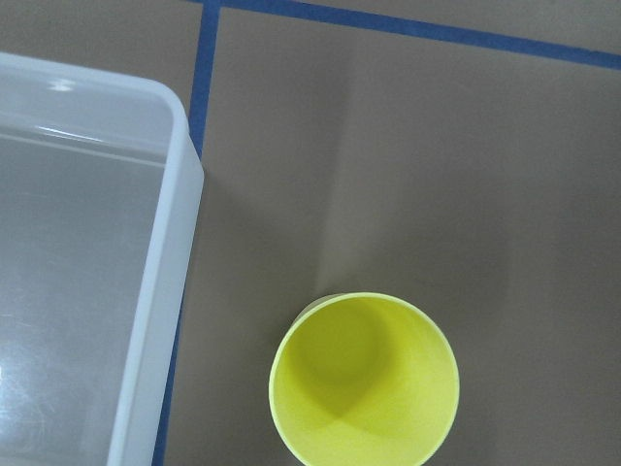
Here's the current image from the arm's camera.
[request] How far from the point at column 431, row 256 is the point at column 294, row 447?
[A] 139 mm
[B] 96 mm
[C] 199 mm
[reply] A
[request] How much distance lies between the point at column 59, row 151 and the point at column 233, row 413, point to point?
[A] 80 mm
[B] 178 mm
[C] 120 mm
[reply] B
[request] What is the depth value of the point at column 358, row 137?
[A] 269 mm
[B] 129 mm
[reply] A
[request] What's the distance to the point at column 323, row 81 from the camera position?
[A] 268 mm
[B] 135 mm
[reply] A
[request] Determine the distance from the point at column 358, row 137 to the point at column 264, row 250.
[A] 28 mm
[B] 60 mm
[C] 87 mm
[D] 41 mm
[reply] C
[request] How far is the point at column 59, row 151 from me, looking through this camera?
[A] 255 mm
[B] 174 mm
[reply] A
